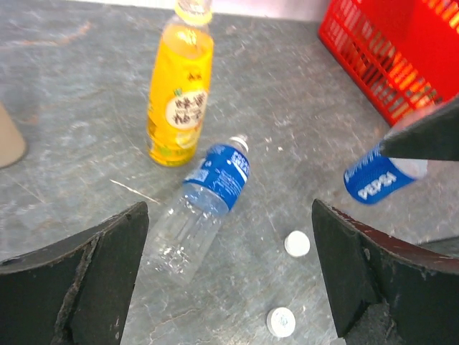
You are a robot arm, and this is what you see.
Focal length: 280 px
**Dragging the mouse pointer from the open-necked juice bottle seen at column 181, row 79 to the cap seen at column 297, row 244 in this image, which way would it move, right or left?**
right

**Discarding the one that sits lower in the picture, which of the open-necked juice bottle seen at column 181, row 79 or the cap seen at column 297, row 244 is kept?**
the open-necked juice bottle

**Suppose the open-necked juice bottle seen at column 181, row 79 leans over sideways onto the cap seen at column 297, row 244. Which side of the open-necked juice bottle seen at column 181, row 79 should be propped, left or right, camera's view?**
right

